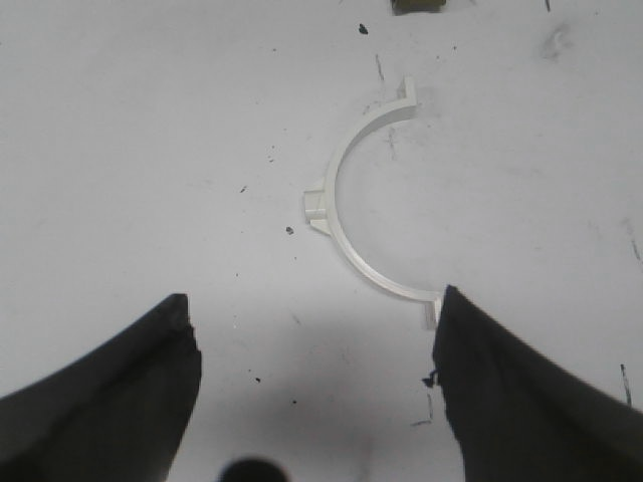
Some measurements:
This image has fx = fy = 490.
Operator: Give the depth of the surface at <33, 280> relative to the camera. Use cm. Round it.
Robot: 29 cm
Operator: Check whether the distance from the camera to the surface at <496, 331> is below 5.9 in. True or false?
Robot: True
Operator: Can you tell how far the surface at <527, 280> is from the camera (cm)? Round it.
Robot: 29 cm
